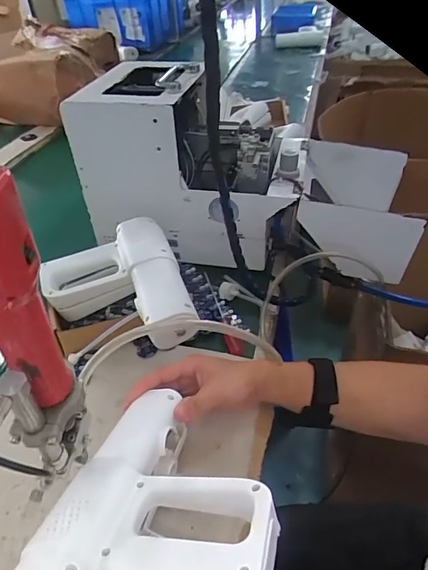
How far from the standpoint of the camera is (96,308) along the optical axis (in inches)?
23.39

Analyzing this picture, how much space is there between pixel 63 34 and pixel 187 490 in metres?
1.60

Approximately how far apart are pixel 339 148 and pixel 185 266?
0.35 m

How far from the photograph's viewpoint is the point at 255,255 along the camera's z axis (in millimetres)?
688

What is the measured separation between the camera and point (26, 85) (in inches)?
49.39

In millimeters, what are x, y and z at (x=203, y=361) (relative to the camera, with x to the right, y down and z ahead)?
(-12, 88, 476)

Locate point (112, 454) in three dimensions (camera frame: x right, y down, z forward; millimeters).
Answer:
(-91, 153, 373)

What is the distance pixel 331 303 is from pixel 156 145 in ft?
3.71

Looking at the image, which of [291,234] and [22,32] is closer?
[291,234]

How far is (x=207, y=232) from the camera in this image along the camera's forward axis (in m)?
0.68

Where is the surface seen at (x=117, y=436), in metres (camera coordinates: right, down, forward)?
(-0.093, 0.146, 0.400)

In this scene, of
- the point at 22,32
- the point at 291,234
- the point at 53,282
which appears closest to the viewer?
the point at 53,282

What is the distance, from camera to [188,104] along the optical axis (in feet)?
2.21

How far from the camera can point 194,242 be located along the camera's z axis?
695 mm

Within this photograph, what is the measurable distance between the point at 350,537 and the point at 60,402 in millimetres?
429

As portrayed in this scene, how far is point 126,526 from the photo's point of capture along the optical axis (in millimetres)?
310

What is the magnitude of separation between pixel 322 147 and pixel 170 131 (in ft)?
0.99

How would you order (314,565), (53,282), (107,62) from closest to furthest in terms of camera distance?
(314,565) < (53,282) < (107,62)

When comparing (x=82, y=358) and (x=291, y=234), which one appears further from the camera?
(x=291, y=234)

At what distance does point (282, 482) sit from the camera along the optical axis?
1.19 metres

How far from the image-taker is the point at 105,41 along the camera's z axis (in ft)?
5.36

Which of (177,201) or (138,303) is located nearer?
(138,303)

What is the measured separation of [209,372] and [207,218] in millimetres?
287
